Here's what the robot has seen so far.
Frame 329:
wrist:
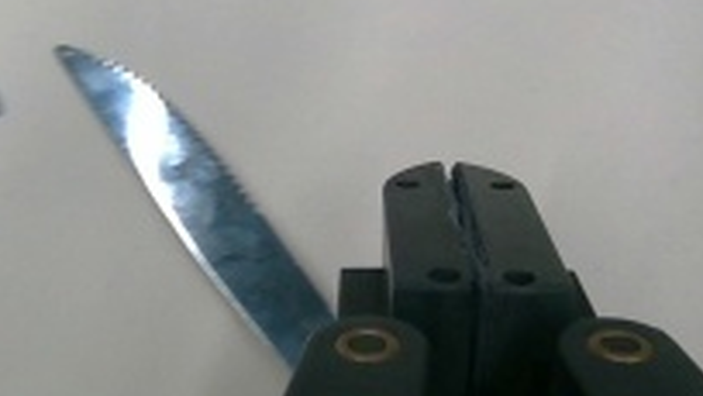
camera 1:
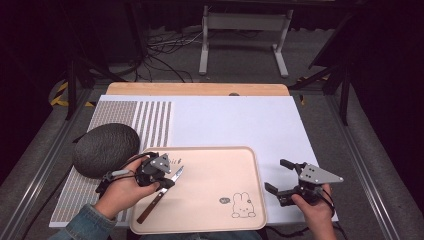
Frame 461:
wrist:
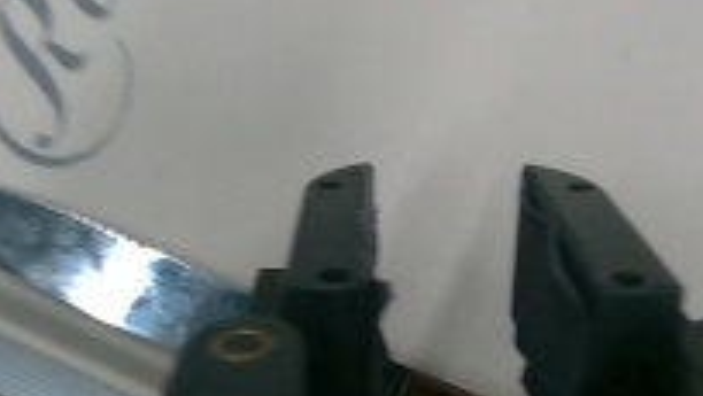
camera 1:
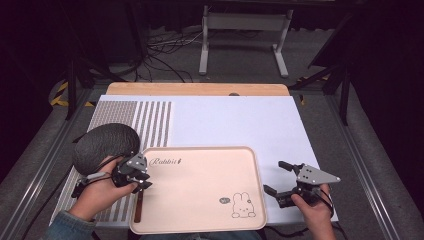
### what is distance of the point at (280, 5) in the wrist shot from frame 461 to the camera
14.7 centimetres

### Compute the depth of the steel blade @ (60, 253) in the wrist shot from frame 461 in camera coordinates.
14.1 centimetres

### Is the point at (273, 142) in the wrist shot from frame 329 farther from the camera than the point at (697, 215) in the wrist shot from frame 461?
yes

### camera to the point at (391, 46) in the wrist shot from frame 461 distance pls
14.4 centimetres

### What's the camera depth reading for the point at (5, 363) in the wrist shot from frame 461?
14.2 centimetres

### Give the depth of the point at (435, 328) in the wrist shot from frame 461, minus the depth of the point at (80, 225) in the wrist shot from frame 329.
-2.1 centimetres

